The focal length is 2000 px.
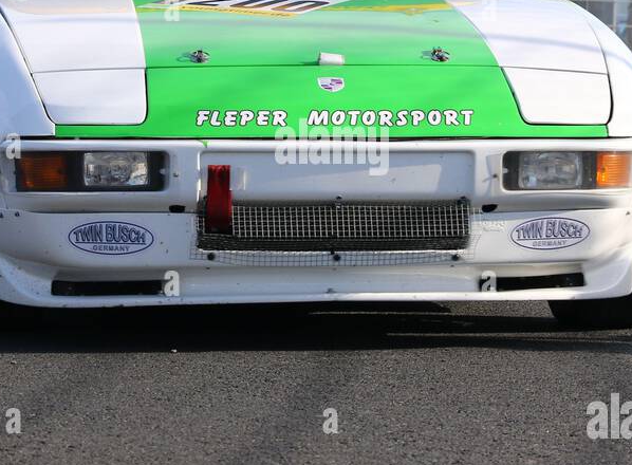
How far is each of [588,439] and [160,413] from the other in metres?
1.02

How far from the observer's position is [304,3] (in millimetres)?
6192

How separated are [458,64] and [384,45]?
0.74ft

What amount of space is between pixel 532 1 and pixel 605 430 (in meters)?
2.23

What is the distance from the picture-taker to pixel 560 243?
566cm

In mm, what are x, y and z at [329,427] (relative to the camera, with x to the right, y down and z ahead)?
(30, 449, 4618)

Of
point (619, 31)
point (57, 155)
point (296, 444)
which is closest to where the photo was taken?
point (296, 444)

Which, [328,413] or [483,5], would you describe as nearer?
[328,413]

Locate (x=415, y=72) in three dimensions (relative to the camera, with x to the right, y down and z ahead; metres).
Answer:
(0.28, -0.45, 5.63)

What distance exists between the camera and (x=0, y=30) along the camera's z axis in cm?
585

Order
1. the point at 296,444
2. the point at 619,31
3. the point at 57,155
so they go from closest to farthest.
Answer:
the point at 296,444 → the point at 57,155 → the point at 619,31

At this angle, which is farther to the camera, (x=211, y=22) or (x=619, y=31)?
(x=619, y=31)

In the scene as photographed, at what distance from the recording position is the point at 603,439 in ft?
14.9

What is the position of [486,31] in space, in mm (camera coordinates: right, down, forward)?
(509, -601, 5959)

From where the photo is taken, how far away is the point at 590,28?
6.12 meters

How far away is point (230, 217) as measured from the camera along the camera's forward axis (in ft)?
17.8

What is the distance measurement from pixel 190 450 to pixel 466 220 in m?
1.47

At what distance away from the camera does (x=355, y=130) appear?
17.8ft

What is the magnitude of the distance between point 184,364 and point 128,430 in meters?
0.93

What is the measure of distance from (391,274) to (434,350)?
36cm

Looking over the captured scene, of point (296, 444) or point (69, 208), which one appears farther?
point (69, 208)

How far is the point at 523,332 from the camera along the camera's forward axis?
6.20 meters

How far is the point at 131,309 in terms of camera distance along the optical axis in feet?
22.0
